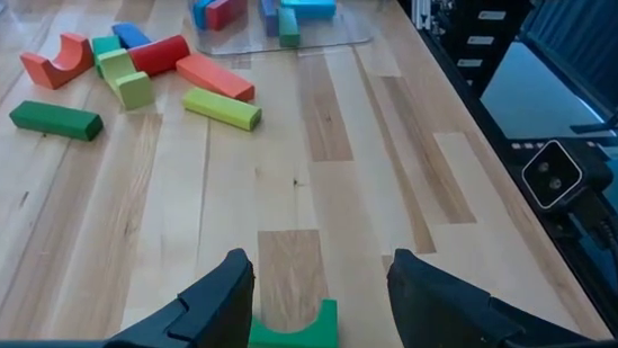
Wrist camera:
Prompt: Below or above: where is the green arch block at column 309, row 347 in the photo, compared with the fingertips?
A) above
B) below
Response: B) below

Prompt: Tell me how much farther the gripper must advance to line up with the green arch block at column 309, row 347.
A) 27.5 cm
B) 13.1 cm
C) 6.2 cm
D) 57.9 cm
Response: C) 6.2 cm

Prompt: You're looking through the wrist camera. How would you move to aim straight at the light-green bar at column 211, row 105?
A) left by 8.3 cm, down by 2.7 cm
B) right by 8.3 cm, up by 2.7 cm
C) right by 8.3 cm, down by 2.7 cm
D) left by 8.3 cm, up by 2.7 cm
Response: D) left by 8.3 cm, up by 2.7 cm

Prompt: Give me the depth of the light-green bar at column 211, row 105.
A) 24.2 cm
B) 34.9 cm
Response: B) 34.9 cm

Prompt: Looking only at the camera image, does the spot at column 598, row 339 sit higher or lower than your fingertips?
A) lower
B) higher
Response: A) lower

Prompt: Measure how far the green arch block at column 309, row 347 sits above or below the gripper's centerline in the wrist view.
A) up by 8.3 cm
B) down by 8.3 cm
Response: B) down by 8.3 cm

